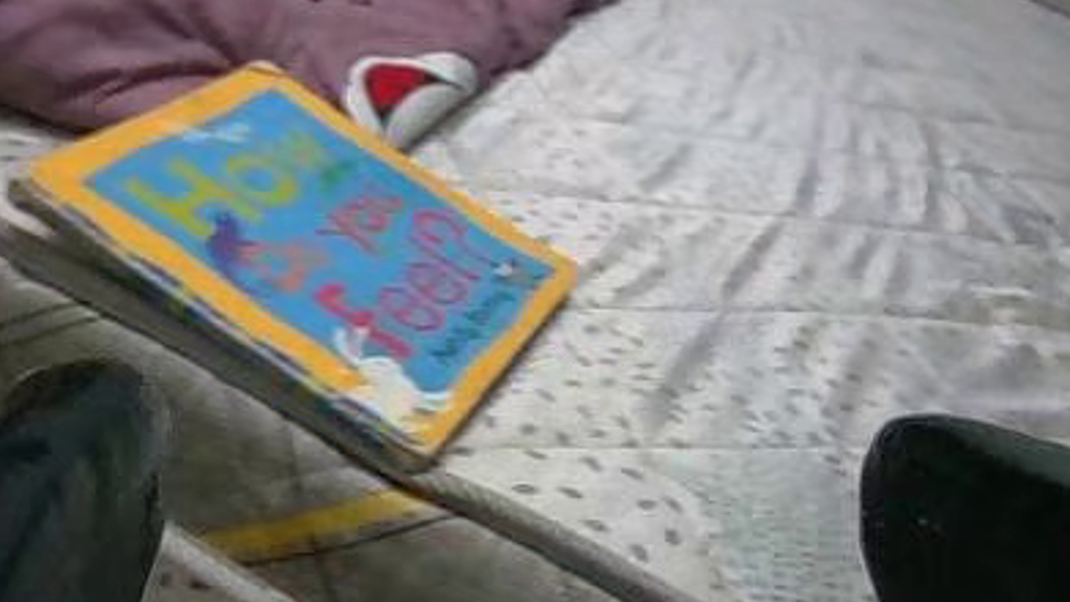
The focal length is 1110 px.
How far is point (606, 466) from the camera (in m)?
0.424
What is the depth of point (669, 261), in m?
0.568
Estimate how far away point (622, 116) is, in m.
0.697
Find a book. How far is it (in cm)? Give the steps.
Location: (294, 255)
Endpoints: (127, 123), (504, 372)
Size in the image = sqrt((504 - 127)^2 + (372 - 123)^2) = 452 px
Physical size: about 18.5 cm
Depth = focal length * physical size / size in the image = 1110 * 18.5 / 452 = 45.4 cm
